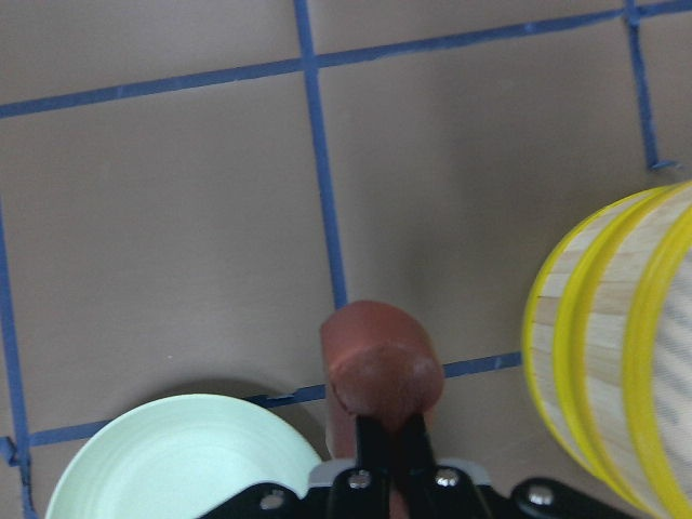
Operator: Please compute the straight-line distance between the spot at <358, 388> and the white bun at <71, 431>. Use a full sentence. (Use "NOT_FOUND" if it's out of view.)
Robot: NOT_FOUND
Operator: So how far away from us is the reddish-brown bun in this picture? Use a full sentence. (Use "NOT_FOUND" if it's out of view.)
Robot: The reddish-brown bun has a depth from the camera of 14.6 centimetres.
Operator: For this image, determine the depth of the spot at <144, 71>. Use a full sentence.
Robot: Measured from the camera, the spot at <144, 71> is 37.3 centimetres away.
